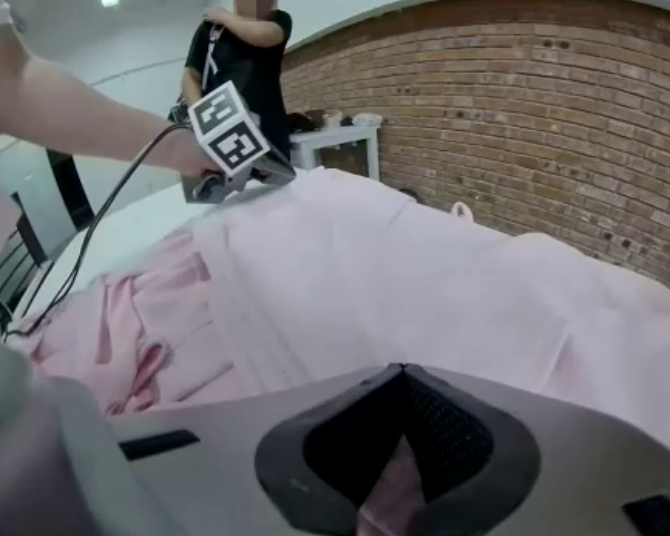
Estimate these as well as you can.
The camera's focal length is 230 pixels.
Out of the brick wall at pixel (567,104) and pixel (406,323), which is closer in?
Pixel (406,323) sits closer.

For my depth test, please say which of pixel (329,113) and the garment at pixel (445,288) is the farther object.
Pixel (329,113) lies farther out.

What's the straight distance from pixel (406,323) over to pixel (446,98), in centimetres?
That's roughly 126.9 centimetres.

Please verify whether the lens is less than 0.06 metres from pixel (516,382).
no

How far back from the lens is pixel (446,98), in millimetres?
Close to 909 millimetres.

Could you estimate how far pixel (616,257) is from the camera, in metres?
That's 0.556 metres.

